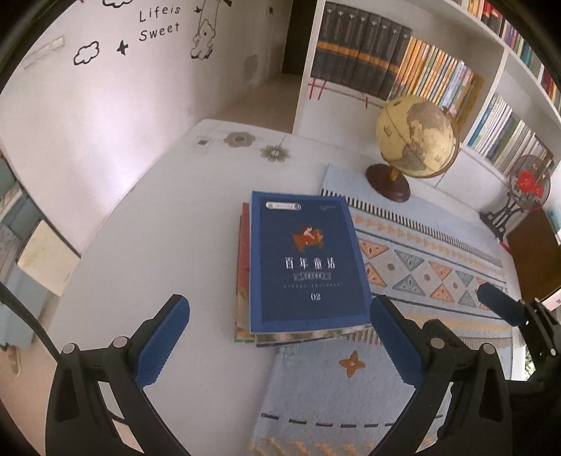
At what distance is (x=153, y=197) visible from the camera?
411 millimetres

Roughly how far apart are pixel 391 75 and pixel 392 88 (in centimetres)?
3.8

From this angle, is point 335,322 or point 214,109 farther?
point 214,109

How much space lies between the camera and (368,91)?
43.4 centimetres

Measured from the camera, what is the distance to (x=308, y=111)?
0.524 meters

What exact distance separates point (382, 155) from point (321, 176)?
15.8 cm

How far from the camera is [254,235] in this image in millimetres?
312

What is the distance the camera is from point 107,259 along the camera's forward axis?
1.037ft

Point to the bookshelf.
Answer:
(392, 62)

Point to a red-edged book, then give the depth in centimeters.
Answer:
(244, 241), 36.0 centimeters

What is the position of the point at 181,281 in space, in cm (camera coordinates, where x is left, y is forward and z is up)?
(15.7, 32.1, -7.7)

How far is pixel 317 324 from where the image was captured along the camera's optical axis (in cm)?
25.0

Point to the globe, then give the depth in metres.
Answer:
[418, 138], 0.324 metres

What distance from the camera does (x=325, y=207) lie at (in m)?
0.358

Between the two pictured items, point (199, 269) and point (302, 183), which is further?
point (302, 183)

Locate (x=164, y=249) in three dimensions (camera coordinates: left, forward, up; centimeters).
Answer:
(20.2, 34.8, -2.9)

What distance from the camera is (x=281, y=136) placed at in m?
0.586

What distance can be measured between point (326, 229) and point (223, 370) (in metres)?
0.265

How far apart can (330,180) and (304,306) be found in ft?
1.080

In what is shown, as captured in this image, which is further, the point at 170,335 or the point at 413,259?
the point at 413,259

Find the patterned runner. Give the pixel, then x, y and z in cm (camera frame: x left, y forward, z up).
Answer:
(437, 267), at (-36.1, 38.5, -7.7)
